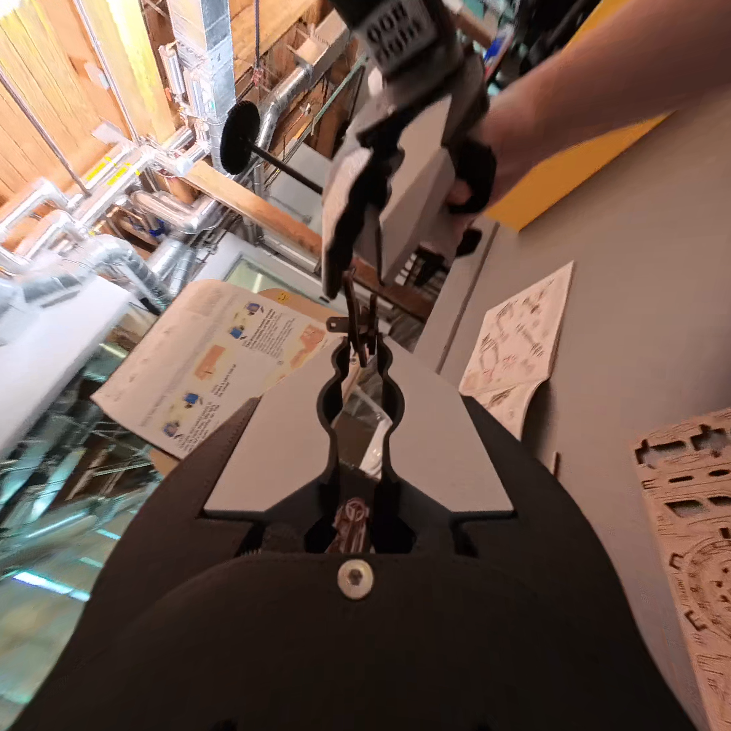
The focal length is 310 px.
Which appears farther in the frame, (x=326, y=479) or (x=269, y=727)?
(x=326, y=479)

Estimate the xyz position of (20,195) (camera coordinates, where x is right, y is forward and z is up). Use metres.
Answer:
(-2.303, 2.049, 1.133)

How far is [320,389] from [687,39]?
0.258 m

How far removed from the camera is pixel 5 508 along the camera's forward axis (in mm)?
2967

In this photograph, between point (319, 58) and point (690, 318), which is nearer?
point (690, 318)

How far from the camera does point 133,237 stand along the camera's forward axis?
3596 mm

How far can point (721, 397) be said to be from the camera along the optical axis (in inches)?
6.56

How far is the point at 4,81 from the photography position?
1609mm

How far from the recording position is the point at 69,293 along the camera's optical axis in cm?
228.0

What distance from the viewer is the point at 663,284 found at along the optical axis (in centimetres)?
23.2

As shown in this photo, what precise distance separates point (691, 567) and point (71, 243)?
351.9 centimetres

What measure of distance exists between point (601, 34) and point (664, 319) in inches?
7.06

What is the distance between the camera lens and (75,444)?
351.3 cm

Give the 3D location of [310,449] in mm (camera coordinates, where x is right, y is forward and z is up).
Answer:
(-14, 78, -21)

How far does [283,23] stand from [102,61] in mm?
2650

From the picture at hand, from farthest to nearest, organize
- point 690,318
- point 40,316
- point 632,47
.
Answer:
1. point 40,316
2. point 690,318
3. point 632,47

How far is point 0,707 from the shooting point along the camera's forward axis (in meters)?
2.473

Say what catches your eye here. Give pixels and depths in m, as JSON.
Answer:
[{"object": "grey table", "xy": [640, 284], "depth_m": 0.249}, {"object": "open instruction booklet", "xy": [518, 348], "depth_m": 0.350}, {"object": "large printed sheet", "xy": [213, 367], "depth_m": 0.489}]
